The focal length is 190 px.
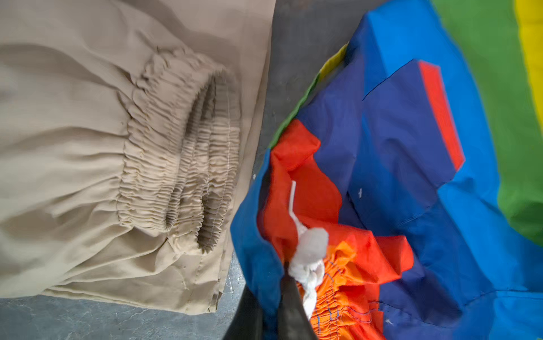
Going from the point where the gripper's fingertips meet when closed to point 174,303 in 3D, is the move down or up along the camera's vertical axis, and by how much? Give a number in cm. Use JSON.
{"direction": "down", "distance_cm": 7.0}

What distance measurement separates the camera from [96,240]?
141 mm

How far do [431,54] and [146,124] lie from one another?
0.255 metres

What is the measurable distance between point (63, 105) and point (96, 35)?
4.6cm

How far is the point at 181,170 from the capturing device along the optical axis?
0.152m

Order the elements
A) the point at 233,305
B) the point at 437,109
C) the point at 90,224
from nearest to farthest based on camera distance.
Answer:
the point at 90,224 → the point at 437,109 → the point at 233,305

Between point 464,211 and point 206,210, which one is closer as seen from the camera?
point 206,210

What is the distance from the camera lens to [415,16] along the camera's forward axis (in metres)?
0.176

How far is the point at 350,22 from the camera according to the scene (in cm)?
18.1

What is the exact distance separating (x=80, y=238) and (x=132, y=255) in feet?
0.117

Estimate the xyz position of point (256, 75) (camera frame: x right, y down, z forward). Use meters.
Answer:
(-0.012, -0.069, 0.160)

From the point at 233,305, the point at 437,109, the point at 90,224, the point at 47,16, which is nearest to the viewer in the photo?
the point at 47,16

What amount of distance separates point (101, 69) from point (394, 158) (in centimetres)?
24.3

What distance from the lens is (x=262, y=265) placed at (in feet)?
0.246

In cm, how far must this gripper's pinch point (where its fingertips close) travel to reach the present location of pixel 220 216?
7.6

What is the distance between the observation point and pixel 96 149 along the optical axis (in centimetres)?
12.7

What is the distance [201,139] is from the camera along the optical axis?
6.08 inches

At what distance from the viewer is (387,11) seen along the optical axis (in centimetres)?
17.6

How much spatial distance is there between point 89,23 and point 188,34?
2.32 inches

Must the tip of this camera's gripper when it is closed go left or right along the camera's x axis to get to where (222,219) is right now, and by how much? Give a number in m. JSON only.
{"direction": "left", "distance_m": 0.039}

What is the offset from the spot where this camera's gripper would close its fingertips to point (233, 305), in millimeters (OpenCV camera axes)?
(-40, 96, 114)

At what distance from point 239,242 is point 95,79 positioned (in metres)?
0.132

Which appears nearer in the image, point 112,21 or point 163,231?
point 112,21

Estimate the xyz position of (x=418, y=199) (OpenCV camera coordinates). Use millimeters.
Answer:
(147, 34, 188)

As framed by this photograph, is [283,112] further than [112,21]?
Yes

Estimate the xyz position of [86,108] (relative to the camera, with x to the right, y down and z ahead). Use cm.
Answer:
(-11.7, -3.2, 12.0)

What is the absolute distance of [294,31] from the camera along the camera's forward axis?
0.579 feet
